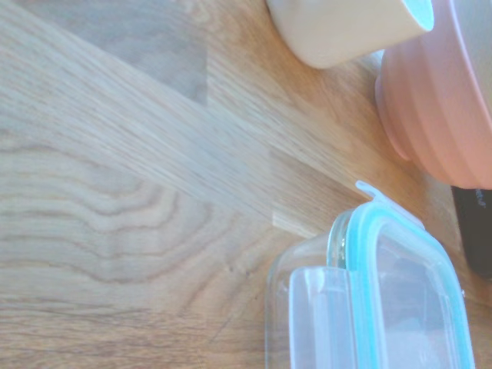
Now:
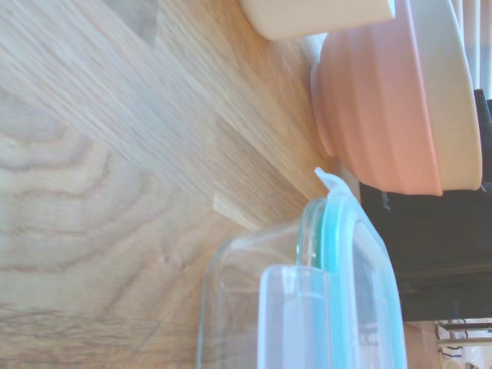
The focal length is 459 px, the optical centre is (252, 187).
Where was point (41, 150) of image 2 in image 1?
[126, 199]
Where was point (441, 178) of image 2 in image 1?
out of view
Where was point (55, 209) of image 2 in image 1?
[140, 239]
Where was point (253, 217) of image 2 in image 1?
[315, 228]
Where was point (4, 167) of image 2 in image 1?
[102, 215]
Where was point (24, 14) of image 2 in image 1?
[106, 108]
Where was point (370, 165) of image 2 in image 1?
[443, 165]
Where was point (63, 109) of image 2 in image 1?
[139, 168]
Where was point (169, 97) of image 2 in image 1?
[224, 141]
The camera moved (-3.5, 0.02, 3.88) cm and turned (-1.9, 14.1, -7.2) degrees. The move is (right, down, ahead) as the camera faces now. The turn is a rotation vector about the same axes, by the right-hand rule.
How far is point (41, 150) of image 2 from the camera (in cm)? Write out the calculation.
Match in image 1: (126, 199)
Lens distortion: small
Without the rotation = (126, 199) rotated by (1.9, -14.1, 7.2) degrees = (-6, 159)
Disparity in x = -6 - 41 = -47 px
Pixels from centre = -6 - 252 = -258 px
Depth = (focal length * move right - pixels from centre * move ahead) / disparity = (459 * (-3.5) - (-258) * 3.88) / (-47) = (-1606.5 - (-1001.04)) / (-47) = -605.46 / (-47) = 12.9 cm
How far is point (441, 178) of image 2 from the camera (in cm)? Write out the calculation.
Match in image 1: out of view, so can't triangulate
Depth ≈ 37.3 cm
